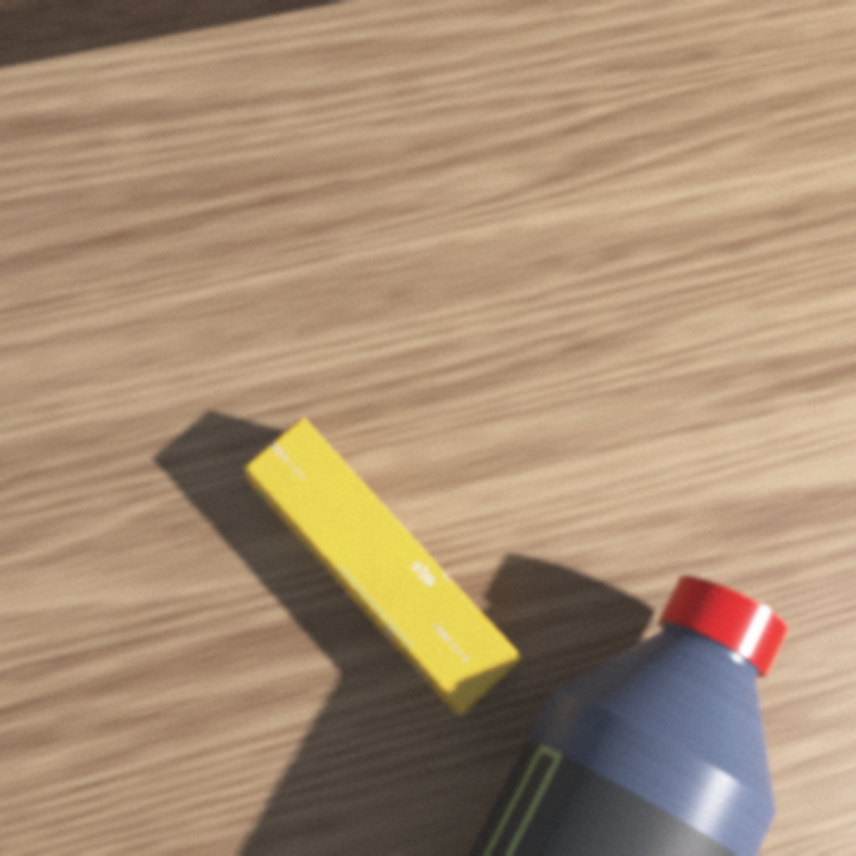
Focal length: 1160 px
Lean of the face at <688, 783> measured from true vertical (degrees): 89
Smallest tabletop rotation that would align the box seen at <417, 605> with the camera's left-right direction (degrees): 47
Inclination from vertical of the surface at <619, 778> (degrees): 65
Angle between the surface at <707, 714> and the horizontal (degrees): 32
